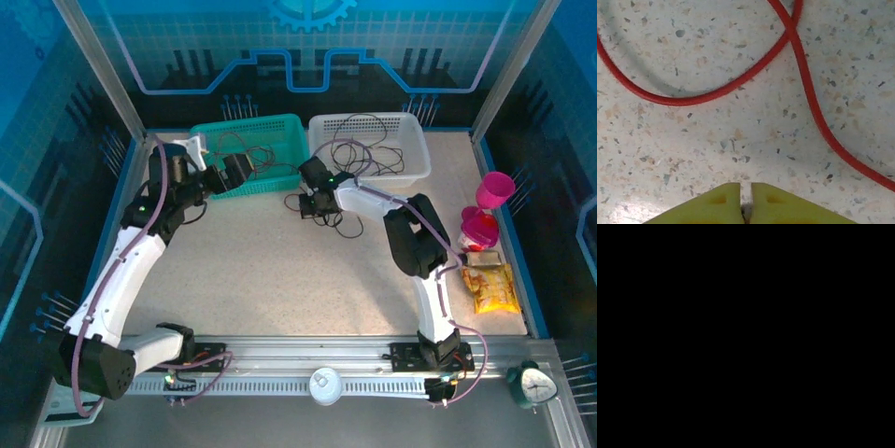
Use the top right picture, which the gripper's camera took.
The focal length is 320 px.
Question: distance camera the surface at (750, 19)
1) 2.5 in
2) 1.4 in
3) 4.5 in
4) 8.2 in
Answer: 3

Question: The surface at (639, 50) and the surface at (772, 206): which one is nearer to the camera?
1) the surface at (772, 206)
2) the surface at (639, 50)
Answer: 1

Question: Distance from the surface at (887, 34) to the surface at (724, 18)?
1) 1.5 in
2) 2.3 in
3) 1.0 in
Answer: 2

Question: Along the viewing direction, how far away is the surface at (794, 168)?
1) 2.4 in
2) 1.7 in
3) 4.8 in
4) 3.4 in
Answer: 3

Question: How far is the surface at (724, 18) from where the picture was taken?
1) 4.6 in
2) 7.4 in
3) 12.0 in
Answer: 1

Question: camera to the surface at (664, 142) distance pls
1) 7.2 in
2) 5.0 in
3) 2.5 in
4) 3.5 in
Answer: 2

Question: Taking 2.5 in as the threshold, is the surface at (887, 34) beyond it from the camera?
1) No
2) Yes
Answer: 2

